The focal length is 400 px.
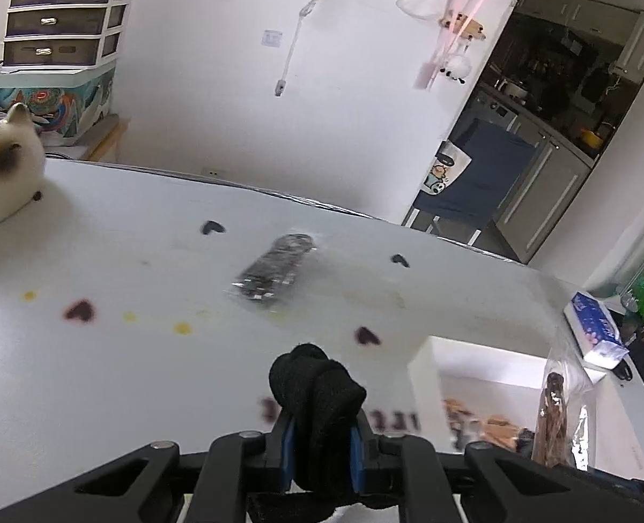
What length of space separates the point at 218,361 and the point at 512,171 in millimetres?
1544

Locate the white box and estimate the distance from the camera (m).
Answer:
(431, 368), 0.349 m

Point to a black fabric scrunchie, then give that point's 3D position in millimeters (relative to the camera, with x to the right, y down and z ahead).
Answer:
(317, 405), at (-2, 49, 130)

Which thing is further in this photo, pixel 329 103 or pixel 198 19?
pixel 329 103

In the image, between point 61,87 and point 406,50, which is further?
point 406,50

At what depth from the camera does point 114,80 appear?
111.7cm

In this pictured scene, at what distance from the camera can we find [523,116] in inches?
96.84

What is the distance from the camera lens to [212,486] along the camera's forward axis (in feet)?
0.23

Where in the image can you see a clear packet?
(273, 270)

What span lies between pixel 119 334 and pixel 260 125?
1109 millimetres

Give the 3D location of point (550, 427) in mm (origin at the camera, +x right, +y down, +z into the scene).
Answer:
(135, 92, 192)

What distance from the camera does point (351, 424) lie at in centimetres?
12.5

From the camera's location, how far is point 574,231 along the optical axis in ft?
6.21

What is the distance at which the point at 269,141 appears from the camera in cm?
133.5

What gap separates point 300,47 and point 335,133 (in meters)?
0.33

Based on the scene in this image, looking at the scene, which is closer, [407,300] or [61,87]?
[407,300]

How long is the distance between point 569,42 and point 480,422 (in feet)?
10.35

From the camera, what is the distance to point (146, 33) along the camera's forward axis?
1.04 metres

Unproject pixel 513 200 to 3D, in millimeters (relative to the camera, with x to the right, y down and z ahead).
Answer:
(1283, -450, 2482)

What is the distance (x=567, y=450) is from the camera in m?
0.18
